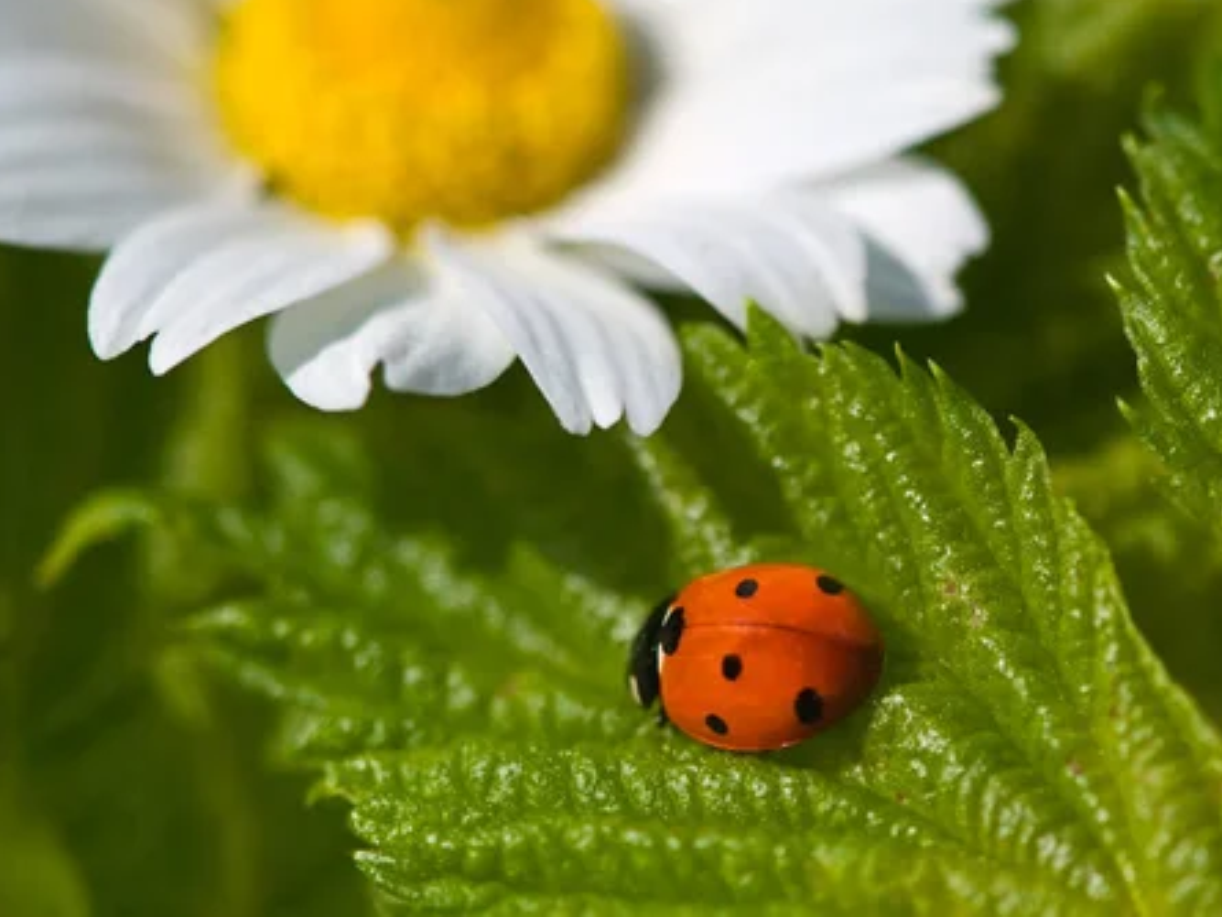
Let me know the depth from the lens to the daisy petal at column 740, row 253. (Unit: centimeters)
9 cm
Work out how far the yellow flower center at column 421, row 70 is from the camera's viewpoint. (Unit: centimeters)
9 cm
